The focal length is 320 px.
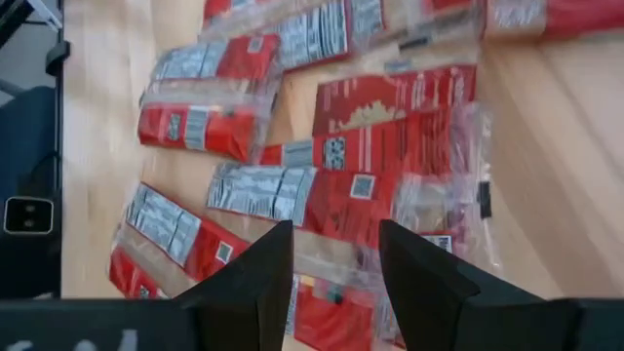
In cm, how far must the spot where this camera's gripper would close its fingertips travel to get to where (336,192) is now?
7.2

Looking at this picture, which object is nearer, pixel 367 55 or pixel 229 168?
pixel 367 55

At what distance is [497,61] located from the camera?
0.600ft

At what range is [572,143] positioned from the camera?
160 millimetres

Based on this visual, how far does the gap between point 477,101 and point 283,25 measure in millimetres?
158

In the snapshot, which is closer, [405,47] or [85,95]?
[405,47]

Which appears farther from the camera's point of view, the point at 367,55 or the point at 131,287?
the point at 131,287

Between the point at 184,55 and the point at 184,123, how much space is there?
0.237ft

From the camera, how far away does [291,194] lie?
0.20 meters

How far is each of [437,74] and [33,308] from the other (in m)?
0.20

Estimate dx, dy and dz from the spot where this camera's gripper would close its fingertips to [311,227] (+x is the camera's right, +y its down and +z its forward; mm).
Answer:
(-10, 11, 75)

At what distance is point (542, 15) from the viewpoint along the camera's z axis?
0.17 metres

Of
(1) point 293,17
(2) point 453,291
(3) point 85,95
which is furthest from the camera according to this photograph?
(3) point 85,95

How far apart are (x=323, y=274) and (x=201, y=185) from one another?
0.15m

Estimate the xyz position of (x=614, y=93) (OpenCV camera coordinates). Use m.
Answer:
(0.152, -0.042, 0.155)

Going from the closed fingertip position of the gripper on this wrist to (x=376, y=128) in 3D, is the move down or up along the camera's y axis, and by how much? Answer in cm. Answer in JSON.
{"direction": "up", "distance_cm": 4.8}

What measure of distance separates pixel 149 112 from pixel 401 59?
24.4 centimetres

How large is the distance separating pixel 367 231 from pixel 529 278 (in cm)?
8.5

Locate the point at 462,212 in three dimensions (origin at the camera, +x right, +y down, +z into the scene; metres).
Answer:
(0.075, 0.017, 0.154)

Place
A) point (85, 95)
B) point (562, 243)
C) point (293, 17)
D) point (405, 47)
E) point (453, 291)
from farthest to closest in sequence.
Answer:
point (85, 95) → point (293, 17) → point (405, 47) → point (562, 243) → point (453, 291)

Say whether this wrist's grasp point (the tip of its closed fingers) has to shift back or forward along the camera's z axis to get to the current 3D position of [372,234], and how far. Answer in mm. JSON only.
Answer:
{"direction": "forward", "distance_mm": 52}

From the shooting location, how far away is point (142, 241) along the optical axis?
0.28 meters

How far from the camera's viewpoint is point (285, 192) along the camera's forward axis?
20.2cm

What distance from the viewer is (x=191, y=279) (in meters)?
0.23

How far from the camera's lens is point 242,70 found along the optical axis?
25.3 cm

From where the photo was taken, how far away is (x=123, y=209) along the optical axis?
0.33 meters

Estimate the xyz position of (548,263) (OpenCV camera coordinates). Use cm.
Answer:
(11.9, 4.3, 15.6)
